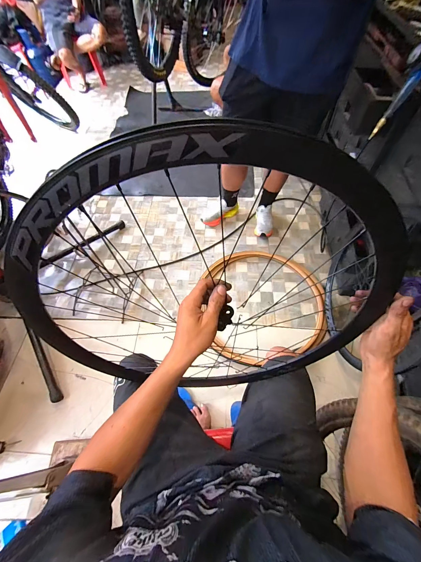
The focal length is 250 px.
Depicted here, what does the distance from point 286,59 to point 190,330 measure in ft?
2.99

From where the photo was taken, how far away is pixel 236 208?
5.337 ft

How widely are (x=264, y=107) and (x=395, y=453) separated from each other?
1.15 metres

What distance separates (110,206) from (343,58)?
4.870ft

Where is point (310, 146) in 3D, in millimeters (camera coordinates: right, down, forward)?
(99, -133, 253)

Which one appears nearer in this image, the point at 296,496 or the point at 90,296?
the point at 296,496

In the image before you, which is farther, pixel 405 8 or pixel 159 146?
pixel 405 8

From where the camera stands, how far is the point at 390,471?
0.36 meters

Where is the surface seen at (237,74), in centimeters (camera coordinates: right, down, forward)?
(9.9, -76.5, 94.7)

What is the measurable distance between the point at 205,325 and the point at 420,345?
0.73m

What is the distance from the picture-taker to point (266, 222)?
4.997ft

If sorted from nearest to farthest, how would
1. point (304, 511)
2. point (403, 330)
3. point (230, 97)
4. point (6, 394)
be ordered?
point (403, 330) → point (304, 511) → point (230, 97) → point (6, 394)

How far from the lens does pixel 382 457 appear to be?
378 mm

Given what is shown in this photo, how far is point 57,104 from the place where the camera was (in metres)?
2.04

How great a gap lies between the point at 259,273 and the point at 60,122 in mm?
2162

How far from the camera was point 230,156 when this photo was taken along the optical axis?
0.25 meters

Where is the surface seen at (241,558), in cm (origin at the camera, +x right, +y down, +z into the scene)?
(2.7, 24.3, 21.3)

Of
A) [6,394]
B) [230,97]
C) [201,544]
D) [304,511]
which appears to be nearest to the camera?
[201,544]

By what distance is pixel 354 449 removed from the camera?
40.7 centimetres

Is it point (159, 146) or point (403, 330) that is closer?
point (159, 146)

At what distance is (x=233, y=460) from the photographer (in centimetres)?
52.1

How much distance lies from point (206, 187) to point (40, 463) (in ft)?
5.77

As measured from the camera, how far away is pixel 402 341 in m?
0.41
